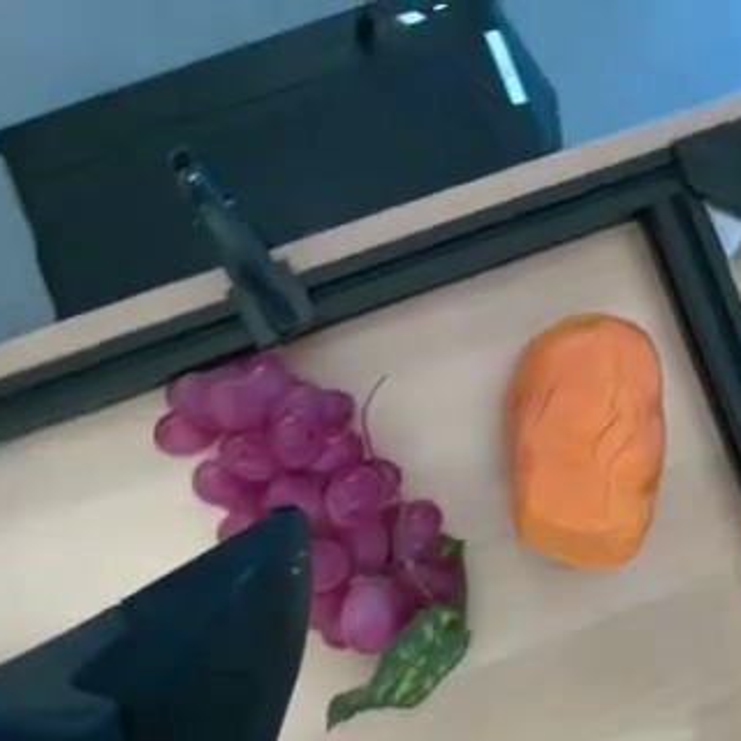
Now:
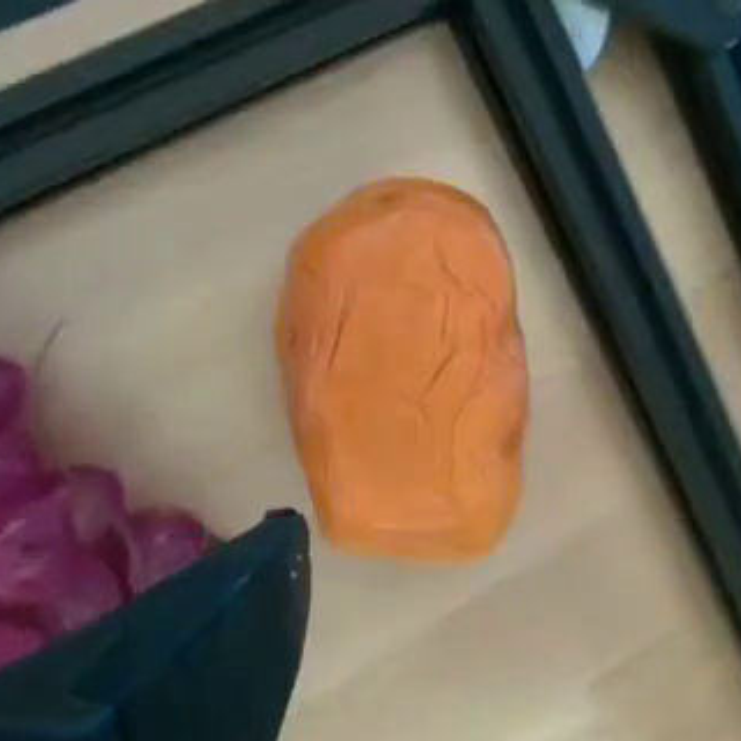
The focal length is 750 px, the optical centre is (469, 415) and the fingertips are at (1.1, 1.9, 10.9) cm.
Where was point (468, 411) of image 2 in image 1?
[622, 457]
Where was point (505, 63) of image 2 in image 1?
[673, 248]
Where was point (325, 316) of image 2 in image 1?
[540, 388]
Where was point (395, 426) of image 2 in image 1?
[574, 459]
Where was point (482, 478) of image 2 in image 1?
[626, 504]
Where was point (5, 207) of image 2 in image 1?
[364, 308]
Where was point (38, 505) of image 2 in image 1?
[364, 470]
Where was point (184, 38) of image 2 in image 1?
[475, 225]
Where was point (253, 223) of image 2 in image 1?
[500, 333]
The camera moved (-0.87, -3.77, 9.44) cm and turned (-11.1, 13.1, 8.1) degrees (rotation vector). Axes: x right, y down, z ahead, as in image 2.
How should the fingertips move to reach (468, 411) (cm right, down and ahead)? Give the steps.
Match in image 1: (622, 457)
Lens distortion: small
Corrected for the turn = (622, 457) rotated by (11.1, -13.1, -8.1) degrees = (443, 302)
Parallax in y = 302 - 411 = -109 px
Pixels from centre = 302 - 415 = -113 px
Depth = (focal length * move down - pixels from centre * move ahead) / parallax = (750 * (-3.77) - (-113) * 9.44) / (-109) = (-2827.5 - (-1066.72)) / (-109) = -1760.78 / (-109) = 16.2 cm
Right of the camera = (x - centre x) * depth / focal length = (468 - 469) * 16.2 / 750 = 0.0 cm
Down from the camera = (y - centre y) * depth / focal length = (411 - 415) * 16.2 / 750 = -0.1 cm
Offset = (right, down, depth) - fingertips = (0.0, -0.1, 16.2) - (1.1, 1.9, 10.9) = (-1.1, -2.0, 5.3) cm
Between the fingers? no
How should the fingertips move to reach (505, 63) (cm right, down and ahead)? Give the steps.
Match in image 1: (673, 248)
Lens distortion: small
Corrected for the turn = (673, 248) rotated by (11.1, -13.1, -8.1) degrees = (468, 78)
Parallax in x = 468 - 505 = -37 px
Pixels from centre = 468 - 469 = -1 px
Depth = (focal length * move right - pixels from centre * move ahead) / parallax = (750 * (-0.87) - (-1) * 9.44) / (-37) = (-652.5 - (-9.44)) / (-37) = -643.06 / (-37) = 17.4 cm
Right of the camera = (x - centre x) * depth / focal length = (505 - 469) * 17.4 / 750 = 0.8 cm
Down from the camera = (y - centre y) * depth / focal length = (63 - 415) * 17.4 / 750 = -8.2 cm
Offset = (right, down, depth) - fingertips = (0.8, -8.2, 17.4) - (1.1, 1.9, 10.9) = (-0.3, -10.1, 6.5) cm
Between the fingers? no
